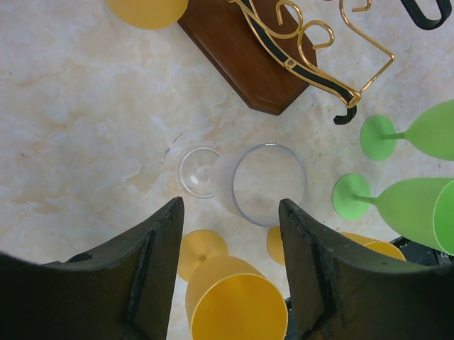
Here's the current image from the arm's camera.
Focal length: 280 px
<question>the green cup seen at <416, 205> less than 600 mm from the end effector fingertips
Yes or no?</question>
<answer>yes</answer>
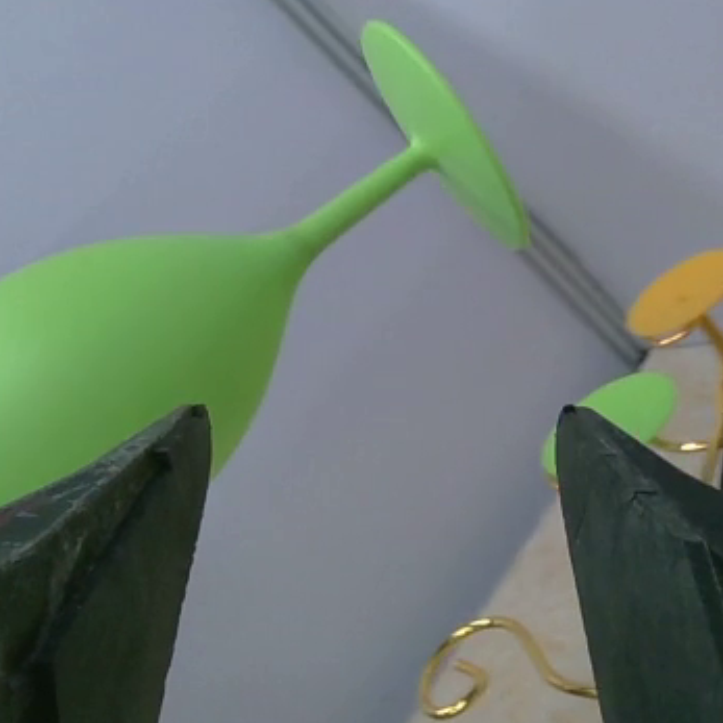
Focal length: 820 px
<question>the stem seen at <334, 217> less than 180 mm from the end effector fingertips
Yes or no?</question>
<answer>yes</answer>
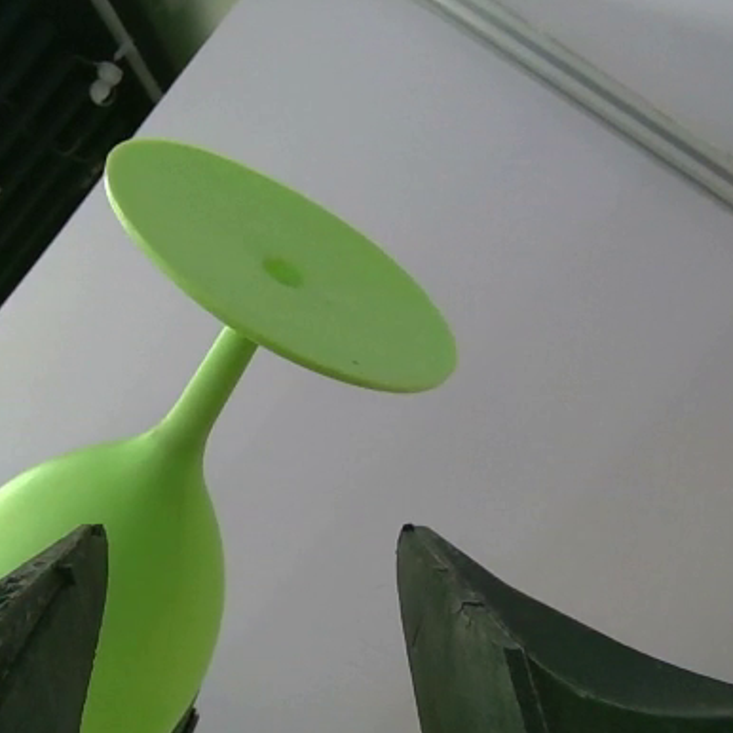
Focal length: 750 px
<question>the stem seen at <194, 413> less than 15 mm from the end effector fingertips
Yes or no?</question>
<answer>no</answer>
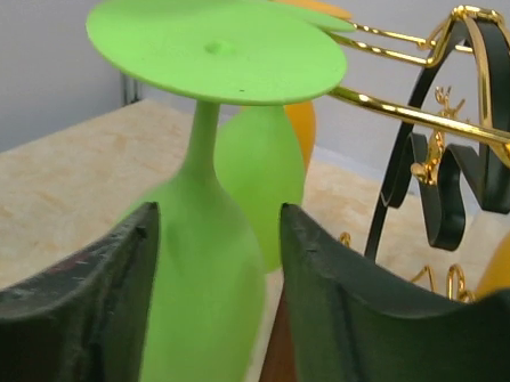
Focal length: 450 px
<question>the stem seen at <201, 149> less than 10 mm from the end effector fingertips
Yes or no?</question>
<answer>no</answer>
